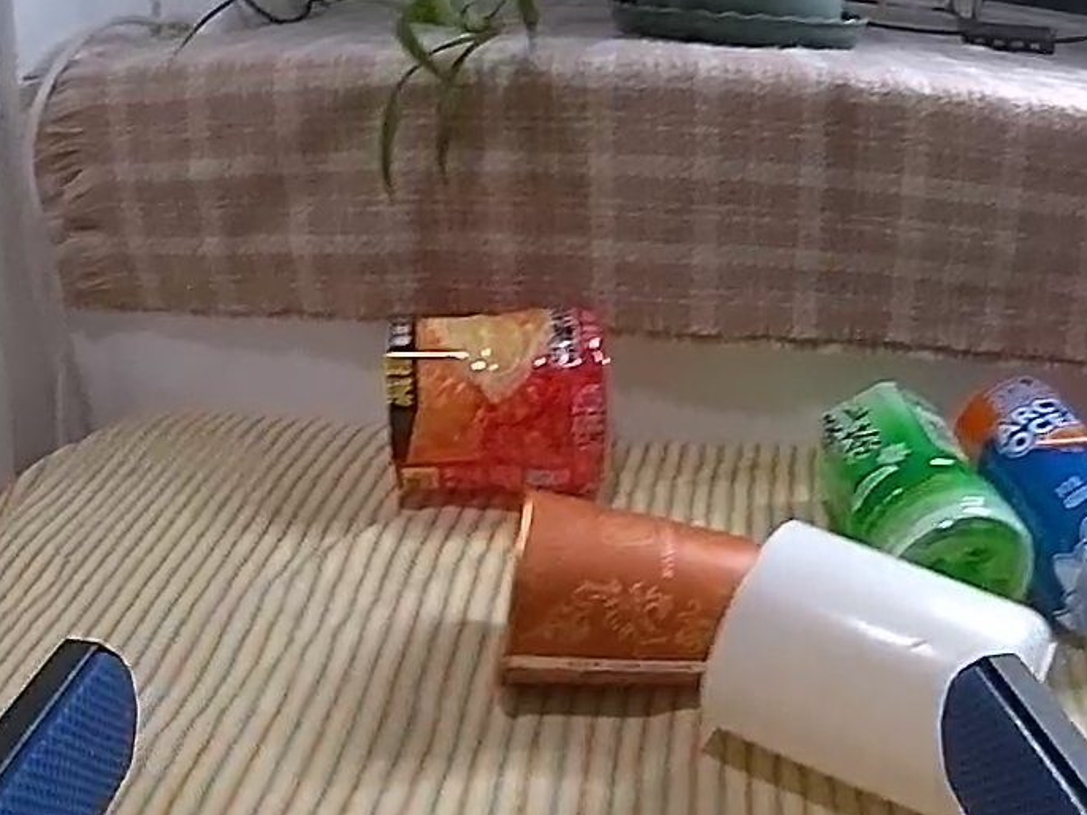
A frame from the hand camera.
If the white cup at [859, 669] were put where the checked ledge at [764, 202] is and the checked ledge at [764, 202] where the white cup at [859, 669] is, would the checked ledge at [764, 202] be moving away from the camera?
No
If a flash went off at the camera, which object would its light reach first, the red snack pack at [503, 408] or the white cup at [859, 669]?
The white cup
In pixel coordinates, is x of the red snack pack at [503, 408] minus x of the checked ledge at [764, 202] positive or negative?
Negative
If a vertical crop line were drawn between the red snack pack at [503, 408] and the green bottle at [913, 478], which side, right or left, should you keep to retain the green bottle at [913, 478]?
Right
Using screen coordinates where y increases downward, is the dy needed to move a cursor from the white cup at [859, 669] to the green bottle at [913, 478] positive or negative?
Negative
